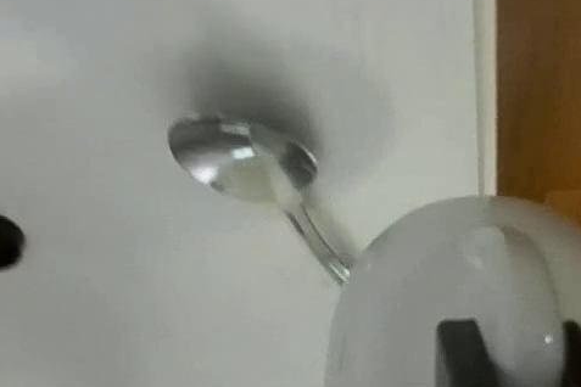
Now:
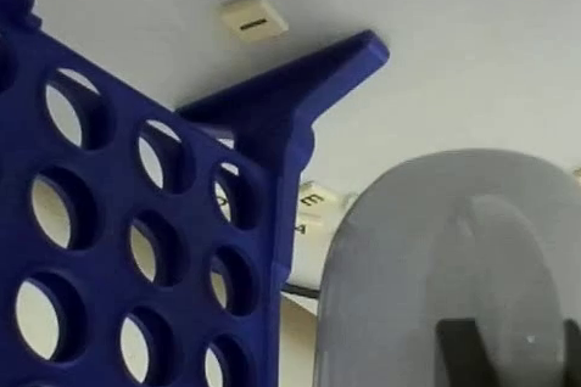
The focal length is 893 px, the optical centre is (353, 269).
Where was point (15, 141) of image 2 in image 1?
out of view
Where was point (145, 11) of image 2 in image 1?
out of view
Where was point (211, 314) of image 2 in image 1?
out of view
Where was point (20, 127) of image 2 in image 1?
out of view
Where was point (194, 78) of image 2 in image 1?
out of view
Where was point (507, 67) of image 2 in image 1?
out of view
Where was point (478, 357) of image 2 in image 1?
on the gripper
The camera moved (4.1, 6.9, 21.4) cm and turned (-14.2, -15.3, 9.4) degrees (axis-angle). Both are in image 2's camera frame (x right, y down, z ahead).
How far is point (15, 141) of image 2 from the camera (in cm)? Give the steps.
Match in image 1: out of view, so can't triangulate
Depth by eye ≈ 22.9 cm
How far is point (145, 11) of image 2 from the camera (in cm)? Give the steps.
Match in image 1: out of view, so can't triangulate
Depth by eye ≈ 31.3 cm
